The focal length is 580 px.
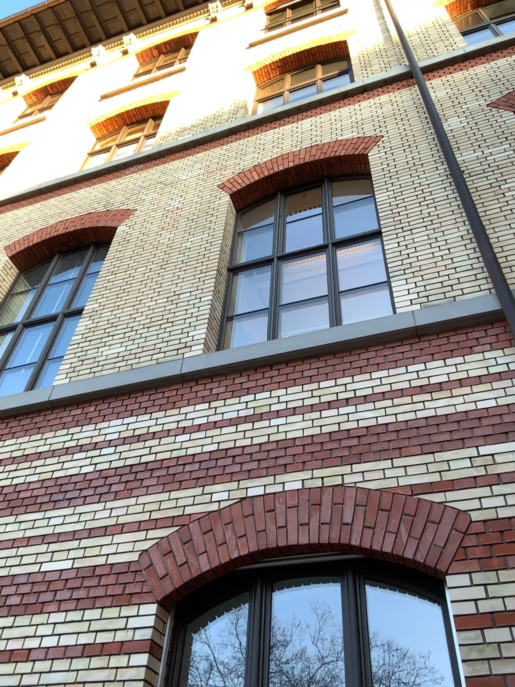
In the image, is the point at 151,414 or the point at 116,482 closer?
the point at 116,482

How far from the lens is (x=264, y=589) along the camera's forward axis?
3.61m

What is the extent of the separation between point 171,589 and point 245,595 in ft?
1.58

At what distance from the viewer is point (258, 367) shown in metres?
4.74

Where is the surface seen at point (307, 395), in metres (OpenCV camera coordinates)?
(0.38, 0.39, 4.36)

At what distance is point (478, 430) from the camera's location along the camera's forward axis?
3644mm

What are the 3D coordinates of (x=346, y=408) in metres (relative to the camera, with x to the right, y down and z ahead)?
(0.63, 0.47, 4.16)

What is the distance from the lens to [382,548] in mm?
3346

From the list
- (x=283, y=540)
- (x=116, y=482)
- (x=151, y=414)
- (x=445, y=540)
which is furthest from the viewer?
(x=151, y=414)

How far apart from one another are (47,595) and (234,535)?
1309 millimetres

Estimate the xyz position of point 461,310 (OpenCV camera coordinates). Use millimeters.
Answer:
(1508, -246, 4313)

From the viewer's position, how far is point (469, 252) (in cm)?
475

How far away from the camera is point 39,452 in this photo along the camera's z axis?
16.0 ft

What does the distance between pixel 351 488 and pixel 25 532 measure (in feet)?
7.99

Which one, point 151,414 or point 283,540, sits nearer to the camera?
point 283,540

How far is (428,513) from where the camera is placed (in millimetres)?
3386

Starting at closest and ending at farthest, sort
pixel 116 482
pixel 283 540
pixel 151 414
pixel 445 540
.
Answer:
pixel 445 540
pixel 283 540
pixel 116 482
pixel 151 414

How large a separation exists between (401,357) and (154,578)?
2290mm

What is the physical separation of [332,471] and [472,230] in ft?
7.93

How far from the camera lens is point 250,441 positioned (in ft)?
13.9

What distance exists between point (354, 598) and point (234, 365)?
2.09m

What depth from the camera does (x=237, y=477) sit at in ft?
13.2
